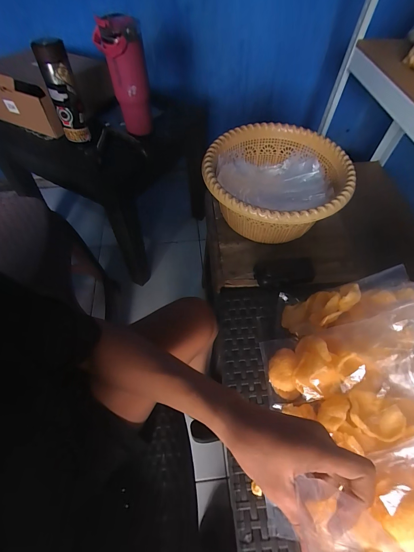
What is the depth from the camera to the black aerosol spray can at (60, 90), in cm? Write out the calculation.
Edges: (44, 38), (79, 143)
Physical span parallel to the image plane ≈ 25.6 cm
Span in the image = √((79 − 44)² + (143 − 38)²) = 111 px
Focal length ≈ 280 px
Distance from the camera = focal length × physical span ÷ span in the image = 280 × 25.6 ÷ 111 = 64.6 cm
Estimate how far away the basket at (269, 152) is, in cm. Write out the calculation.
Edges: (201, 176), (356, 176)
Physical span parallel to the image plane ≈ 31.1 cm
Span in the image = 356 − 201 = 155 px
Distance from the camera = focal length × physical span ÷ span in the image = 280 × 31.1 ÷ 155 = 56.2 cm
